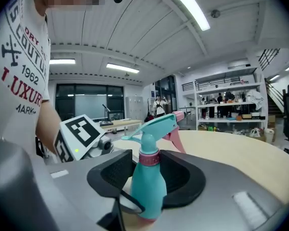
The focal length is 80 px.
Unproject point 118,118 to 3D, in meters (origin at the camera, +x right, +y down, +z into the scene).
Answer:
(-1.476, 0.166, 4.212)

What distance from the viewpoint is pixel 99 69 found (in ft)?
8.555

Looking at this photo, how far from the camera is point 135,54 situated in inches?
79.60

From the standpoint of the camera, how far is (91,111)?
11.082 ft

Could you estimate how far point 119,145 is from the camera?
1.582 feet

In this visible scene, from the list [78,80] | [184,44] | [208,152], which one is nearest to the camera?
[208,152]

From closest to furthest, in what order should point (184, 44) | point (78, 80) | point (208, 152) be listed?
point (208, 152) → point (184, 44) → point (78, 80)

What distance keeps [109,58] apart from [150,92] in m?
3.437

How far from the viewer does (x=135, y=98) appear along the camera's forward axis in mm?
3948

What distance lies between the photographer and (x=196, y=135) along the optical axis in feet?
1.644

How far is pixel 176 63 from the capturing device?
258.8cm

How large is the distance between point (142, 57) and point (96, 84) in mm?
2618

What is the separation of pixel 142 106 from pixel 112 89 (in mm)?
1916

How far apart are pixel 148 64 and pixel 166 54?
780mm

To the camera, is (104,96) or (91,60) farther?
(104,96)

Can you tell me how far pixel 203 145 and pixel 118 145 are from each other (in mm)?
517

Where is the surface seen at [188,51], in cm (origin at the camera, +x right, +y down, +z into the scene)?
(144.0, -208.7, 182.3)

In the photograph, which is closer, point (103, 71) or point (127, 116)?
point (103, 71)

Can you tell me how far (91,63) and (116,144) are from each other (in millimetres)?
3131

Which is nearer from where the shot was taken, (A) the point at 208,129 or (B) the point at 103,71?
(A) the point at 208,129

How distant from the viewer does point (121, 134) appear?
3.368m

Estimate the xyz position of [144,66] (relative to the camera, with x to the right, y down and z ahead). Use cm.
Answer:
(0.6, -182.0, 253.6)

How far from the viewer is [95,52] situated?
148.3cm
